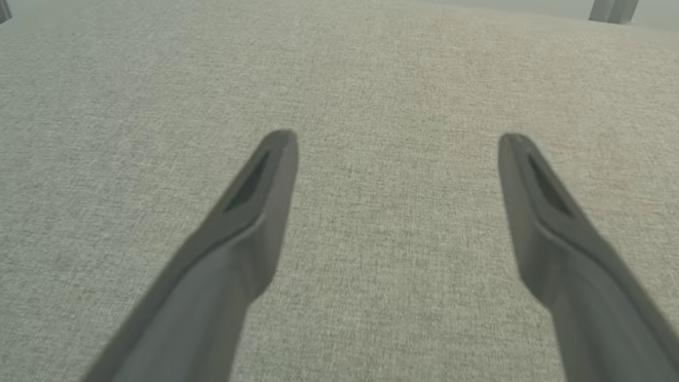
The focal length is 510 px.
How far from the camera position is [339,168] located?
0.848 feet

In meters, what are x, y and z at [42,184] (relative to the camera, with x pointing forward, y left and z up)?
(0.255, 0.144, 0.004)

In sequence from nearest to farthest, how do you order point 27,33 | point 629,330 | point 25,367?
point 629,330, point 25,367, point 27,33

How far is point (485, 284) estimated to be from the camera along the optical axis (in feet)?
0.696

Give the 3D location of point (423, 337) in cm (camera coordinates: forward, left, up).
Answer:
(19.8, -3.3, -5.5)

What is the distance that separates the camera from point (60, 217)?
240 mm

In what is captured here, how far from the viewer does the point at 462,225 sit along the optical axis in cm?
23.2

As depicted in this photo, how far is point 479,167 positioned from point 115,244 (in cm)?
17.6

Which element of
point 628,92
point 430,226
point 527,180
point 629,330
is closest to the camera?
point 629,330

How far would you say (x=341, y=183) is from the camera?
25.1 centimetres

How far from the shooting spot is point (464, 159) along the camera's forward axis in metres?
0.262

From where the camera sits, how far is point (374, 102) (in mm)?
299

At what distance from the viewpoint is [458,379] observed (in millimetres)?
188

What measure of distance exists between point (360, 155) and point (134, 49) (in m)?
0.193

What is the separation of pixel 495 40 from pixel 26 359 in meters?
0.341

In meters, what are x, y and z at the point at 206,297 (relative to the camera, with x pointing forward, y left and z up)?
(0.074, 0.018, -0.014)

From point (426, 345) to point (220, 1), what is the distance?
34.4 centimetres

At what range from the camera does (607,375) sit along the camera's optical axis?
64 millimetres

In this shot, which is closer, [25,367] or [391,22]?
[25,367]

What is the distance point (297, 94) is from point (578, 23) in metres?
0.290

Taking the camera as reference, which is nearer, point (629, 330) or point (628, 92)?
point (629, 330)

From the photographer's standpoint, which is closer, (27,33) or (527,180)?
(527,180)

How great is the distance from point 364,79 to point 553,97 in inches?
4.85
